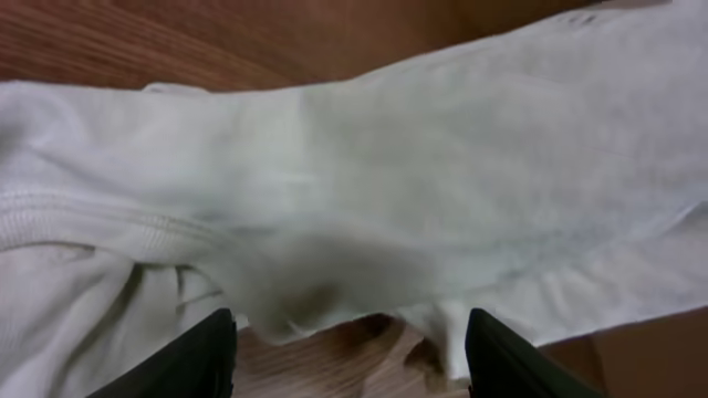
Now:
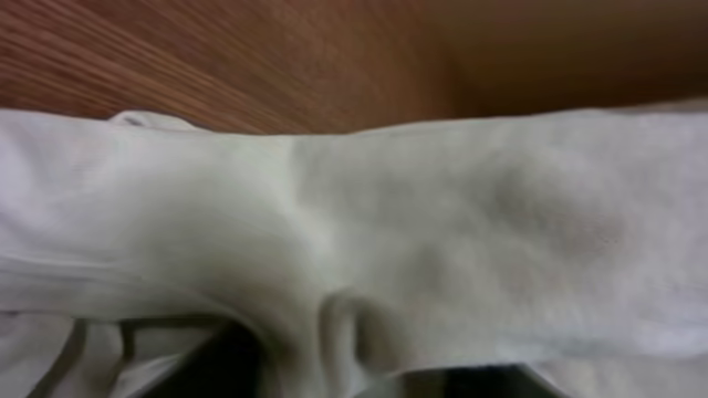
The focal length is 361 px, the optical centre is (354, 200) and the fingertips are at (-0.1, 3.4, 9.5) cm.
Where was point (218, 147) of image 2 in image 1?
[232, 106]
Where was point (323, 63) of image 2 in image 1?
[324, 27]
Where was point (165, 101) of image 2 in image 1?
[183, 74]
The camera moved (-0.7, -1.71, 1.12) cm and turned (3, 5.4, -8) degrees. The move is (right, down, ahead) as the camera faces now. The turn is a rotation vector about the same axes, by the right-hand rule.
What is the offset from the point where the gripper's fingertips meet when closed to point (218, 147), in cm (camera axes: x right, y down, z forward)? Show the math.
Same point in image 1: (232, 106)
Lens distortion: small
Without the rotation = (232, 106) rotated by (-3, -5.4, 8) degrees = (208, 104)
Parallax in y = 104 - 147 = -43 px
Pixels from centre = 104 - 200 = -96 px
Depth = (focal length * move down - pixels from centre * move ahead) / parallax = (361 * (-1.71) - (-96) * 1.12) / (-43) = (-617.31 - (-107.52)) / (-43) = -509.79 / (-43) = 11.9 cm
Right of the camera = (x - centre x) * depth / focal length = (218 - 354) * 11.9 / 361 = -4.5 cm
Down from the camera = (y - centre y) * depth / focal length = (147 - 200) * 11.9 / 361 = -1.7 cm
Offset = (right, down, depth) - fingertips = (-4.5, -1.7, 11.9) - (-0.1, 3.4, 9.5) = (-4.4, -5.1, 2.4) cm
Would closing now pinch that exact spot? no
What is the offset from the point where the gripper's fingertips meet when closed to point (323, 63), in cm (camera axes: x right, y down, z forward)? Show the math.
Same point in image 1: (324, 27)
Lens distortion: small
Without the rotation = (324, 27) rotated by (-3, -5.4, 8) degrees = (313, 43)
Parallax in y = 43 - 63 = -20 px
Pixels from centre = 43 - 200 = -157 px
Depth = (focal length * move down - pixels from centre * move ahead) / parallax = (361 * (-1.71) - (-157) * 1.12) / (-20) = (-617.31 - (-175.84)) / (-20) = -441.47 / (-20) = 22.1 cm
Right of the camera = (x - centre x) * depth / focal length = (323 - 354) * 22.1 / 361 = -1.9 cm
Down from the camera = (y - centre y) * depth / focal length = (63 - 200) * 22.1 / 361 = -8.4 cm
Offset = (right, down, depth) - fingertips = (-1.9, -8.4, 22.1) - (-0.1, 3.4, 9.5) = (-1.8, -11.8, 12.6) cm
Would closing now pinch that exact spot? no
